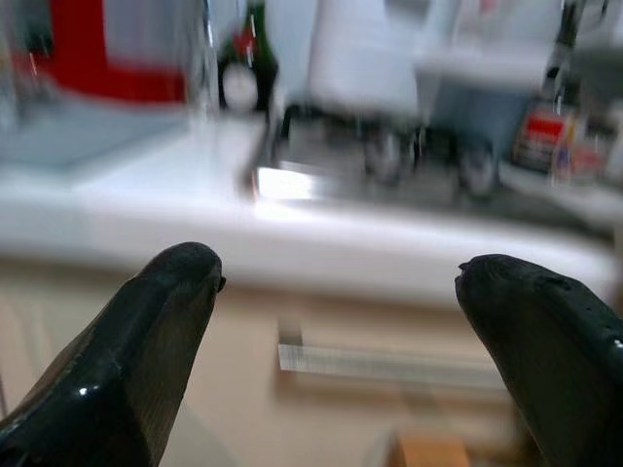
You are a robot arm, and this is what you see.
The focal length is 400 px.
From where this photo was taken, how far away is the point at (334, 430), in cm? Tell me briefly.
In camera coordinates, the point at (334, 430) has a depth of 30.5 centimetres.

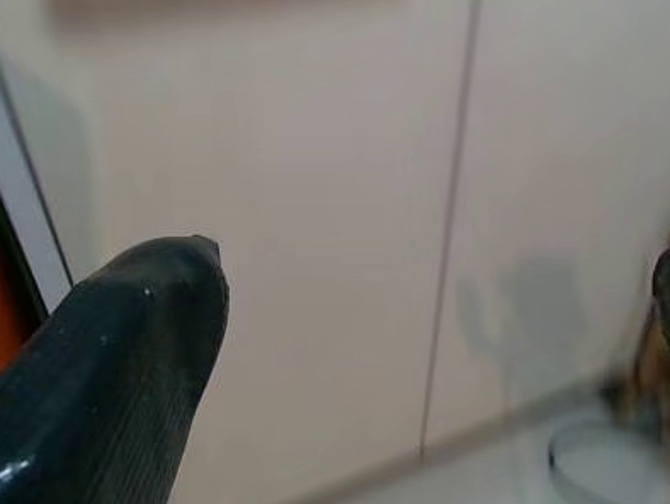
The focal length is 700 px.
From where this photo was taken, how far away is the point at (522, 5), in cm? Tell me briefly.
In camera coordinates, the point at (522, 5) has a depth of 47.2 centimetres.

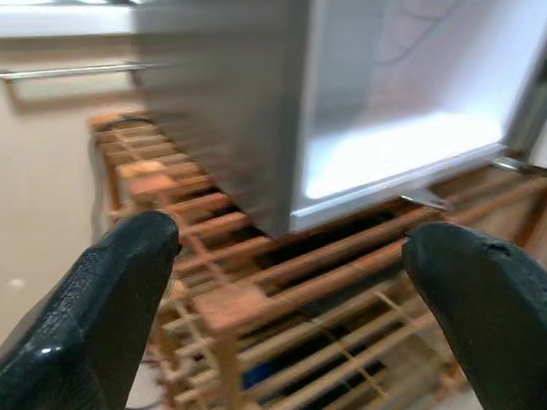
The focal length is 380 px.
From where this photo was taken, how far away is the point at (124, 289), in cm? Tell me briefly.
In camera coordinates, the point at (124, 289) has a depth of 6.9 centimetres.

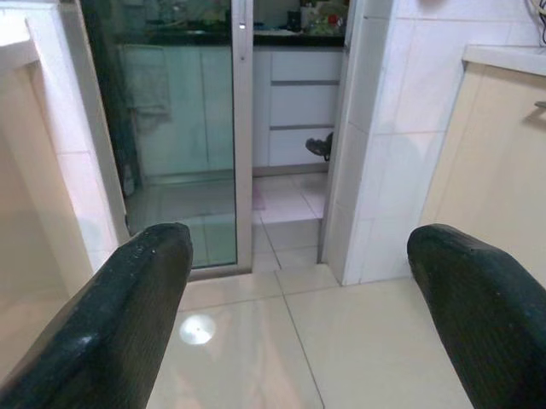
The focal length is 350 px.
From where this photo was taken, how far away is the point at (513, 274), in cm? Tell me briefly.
In camera coordinates, the point at (513, 274) has a depth of 6.8 centimetres.

